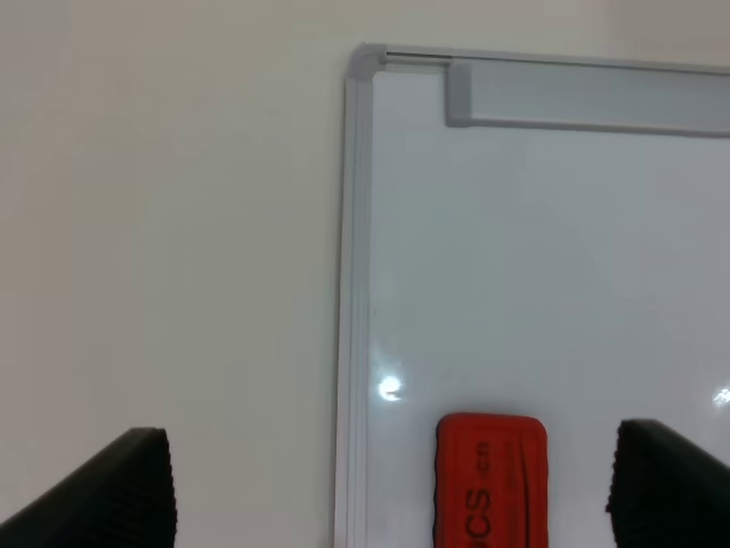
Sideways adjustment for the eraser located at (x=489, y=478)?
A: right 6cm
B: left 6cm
A
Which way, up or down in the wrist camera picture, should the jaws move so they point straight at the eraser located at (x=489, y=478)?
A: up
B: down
B
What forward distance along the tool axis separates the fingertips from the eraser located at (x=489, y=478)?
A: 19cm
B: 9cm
A
